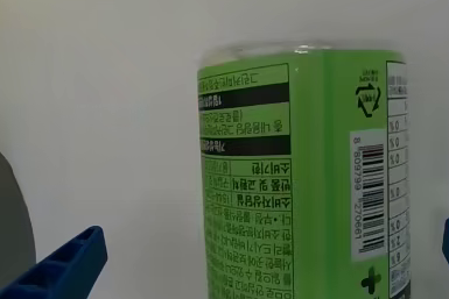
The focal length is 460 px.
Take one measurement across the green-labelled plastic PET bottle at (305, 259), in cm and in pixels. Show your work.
Real size ~ 5.9 cm
Edges: (207, 261), (410, 258)
Apparent size = sqrt((410 - 207)**2 + (261 - 258)**2) = 203 px
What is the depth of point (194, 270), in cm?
20.7
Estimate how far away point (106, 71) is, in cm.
22.3
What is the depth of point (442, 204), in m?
0.16
